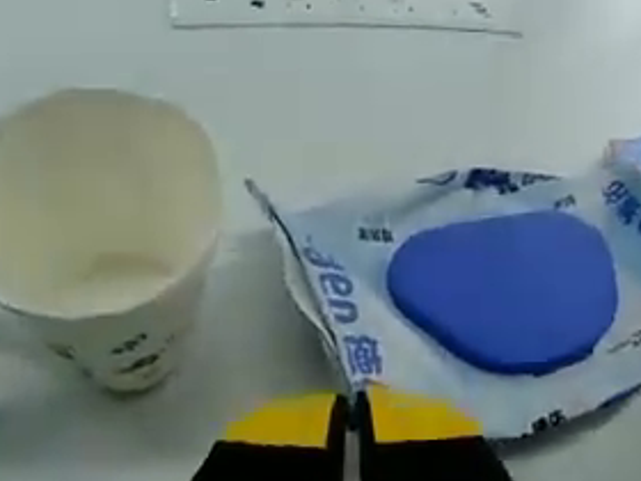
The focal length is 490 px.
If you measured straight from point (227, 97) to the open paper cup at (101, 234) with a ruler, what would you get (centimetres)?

It comes to 12.3cm.

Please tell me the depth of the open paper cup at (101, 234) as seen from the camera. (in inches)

The depth is 6.1in.

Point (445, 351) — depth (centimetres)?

I'd say 17.2cm.

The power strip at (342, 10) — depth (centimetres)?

About 32.5cm.

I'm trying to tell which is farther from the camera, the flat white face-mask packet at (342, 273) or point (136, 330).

The flat white face-mask packet at (342, 273) sits farther back.

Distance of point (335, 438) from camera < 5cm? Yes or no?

No

